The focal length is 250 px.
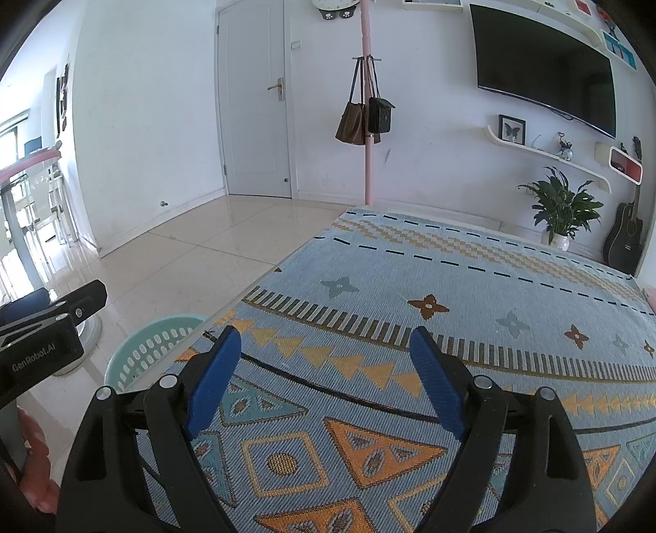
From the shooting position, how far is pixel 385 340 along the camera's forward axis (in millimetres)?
212

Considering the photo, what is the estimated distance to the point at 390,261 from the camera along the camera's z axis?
32.7 centimetres

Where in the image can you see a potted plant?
(562, 205)

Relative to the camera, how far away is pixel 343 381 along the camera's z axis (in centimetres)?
17.7

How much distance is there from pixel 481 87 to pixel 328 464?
5.500 ft

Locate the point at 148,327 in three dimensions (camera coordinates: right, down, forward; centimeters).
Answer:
(-36.0, 12.2, 40.4)

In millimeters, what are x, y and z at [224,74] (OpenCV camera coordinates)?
(-933, -1733, 1650)

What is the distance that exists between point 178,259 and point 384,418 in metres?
1.36

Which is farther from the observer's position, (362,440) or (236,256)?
(236,256)

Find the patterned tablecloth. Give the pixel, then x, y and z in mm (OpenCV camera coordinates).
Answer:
(451, 287), at (146, 25, 273)

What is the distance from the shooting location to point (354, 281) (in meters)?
0.29

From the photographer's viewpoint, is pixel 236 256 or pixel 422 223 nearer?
pixel 422 223

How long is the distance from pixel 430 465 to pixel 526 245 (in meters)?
0.43

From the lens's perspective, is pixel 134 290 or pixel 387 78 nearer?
pixel 134 290

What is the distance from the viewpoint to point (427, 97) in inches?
47.25

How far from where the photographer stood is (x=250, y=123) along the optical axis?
181.9 centimetres

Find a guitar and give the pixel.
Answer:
(625, 234)

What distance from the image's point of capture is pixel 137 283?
3.296 feet

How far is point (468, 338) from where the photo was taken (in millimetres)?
203

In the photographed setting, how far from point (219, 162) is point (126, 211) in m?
1.03
